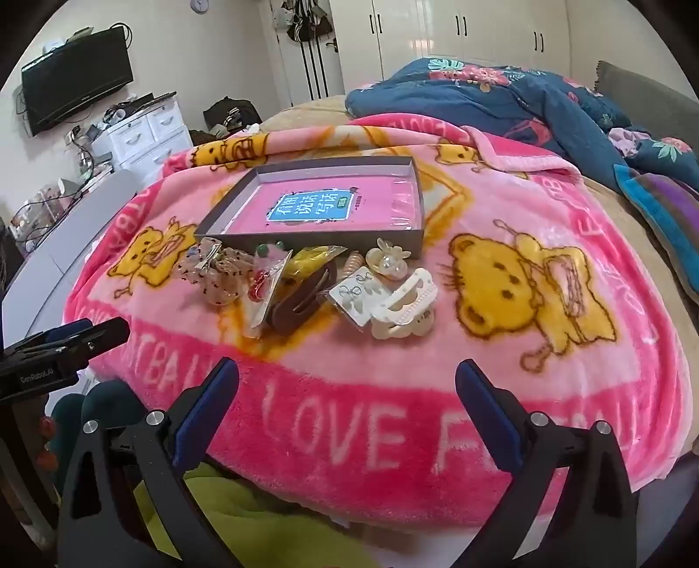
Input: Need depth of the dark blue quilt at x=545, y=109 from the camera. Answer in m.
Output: approximately 0.42 m
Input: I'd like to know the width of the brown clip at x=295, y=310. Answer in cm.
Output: approximately 3 cm
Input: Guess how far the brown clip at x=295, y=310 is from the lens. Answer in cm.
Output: approximately 25 cm
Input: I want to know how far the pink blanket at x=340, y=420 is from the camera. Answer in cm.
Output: approximately 19 cm
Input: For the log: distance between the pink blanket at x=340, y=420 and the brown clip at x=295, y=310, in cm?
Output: approximately 11 cm
